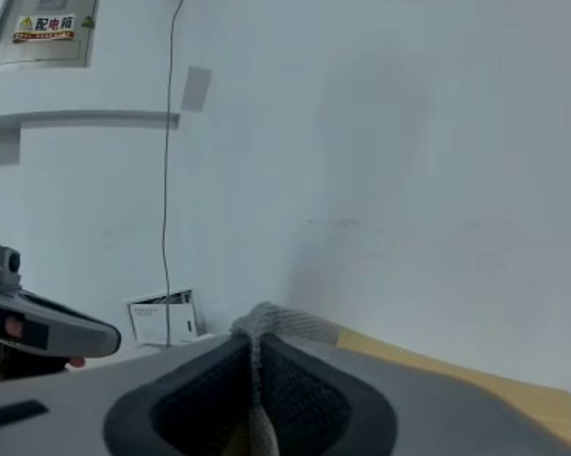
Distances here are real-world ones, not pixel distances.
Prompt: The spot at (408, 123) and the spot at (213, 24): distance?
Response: 36.9 in

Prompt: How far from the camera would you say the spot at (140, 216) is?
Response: 33.6 in

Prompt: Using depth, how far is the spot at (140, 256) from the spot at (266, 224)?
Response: 23.0 in

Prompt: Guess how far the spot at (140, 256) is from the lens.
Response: 33.7 in

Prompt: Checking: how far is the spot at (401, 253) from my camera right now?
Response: 15.8 in

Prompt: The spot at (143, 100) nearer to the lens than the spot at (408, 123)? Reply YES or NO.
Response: NO

